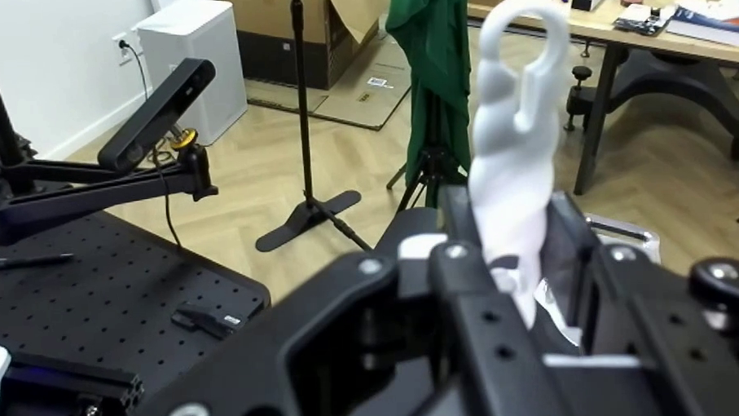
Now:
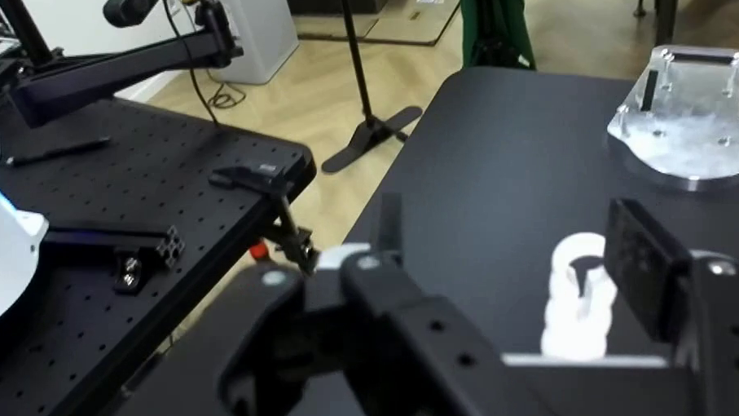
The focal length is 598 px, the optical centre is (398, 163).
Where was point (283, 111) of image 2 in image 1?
[224, 177]
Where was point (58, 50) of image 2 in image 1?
[26, 147]
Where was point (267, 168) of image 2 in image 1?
[231, 320]
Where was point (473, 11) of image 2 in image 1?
[423, 122]
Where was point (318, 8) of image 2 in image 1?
[270, 76]
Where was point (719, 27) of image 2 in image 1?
[636, 153]
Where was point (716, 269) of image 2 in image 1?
on the gripper
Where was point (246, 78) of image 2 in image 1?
hidden
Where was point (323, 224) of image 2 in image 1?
hidden
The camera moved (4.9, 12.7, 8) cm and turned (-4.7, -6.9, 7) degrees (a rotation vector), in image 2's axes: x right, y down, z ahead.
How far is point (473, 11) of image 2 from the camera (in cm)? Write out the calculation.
Same point in image 1: (423, 122)
Lens distortion: small
Without the rotation = (423, 122) rotated by (4.7, 6.9, -7) degrees = (488, 64)
Shift in y = 64 - 11 = 53 px
Pixels from centre = 64 - 163 = -99 px
Depth = (focal length * move down - pixels from centre * move ahead) / shift = (598 * 12.7 - (-99) * 8) / 53 = (7594.6 - (-792)) / 53 = 8386.6 / 53 = 158.2 cm
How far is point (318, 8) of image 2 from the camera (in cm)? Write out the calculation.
Same point in image 1: (270, 76)
Lens distortion: small
Without the rotation = (270, 76) rotated by (4.7, 6.9, -7) degrees = (330, 39)
Shift in y = 39 - 8 = 31 px
Pixels from centre = 39 - 163 = -124 px
Depth = (focal length * move down - pixels from centre * move ahead) / shift = (598 * 12.7 - (-124) * 8) / 31 = (7594.6 - (-992)) / 31 = 8586.6 / 31 = 277.0 cm
